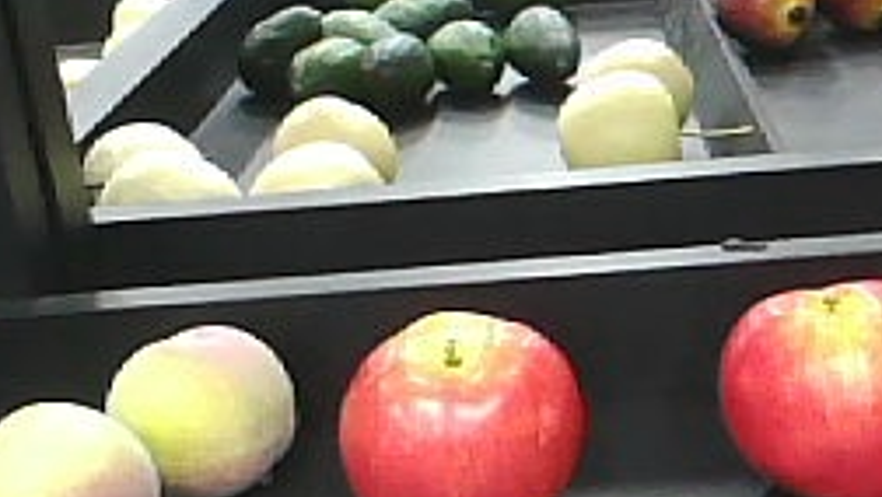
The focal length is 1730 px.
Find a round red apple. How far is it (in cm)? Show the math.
Location: (467, 411)
Endpoints: (341, 430), (586, 430)
Span in the image = 586 - 341 = 245 px
Physical span ~ 9.8 cm
Distance from the camera = focal length * physical span / span in the image = 1730 * 9.8 / 245 = 69.2 cm
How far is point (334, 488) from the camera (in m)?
0.77
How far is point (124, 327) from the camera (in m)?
0.81
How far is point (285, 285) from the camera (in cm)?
81.1
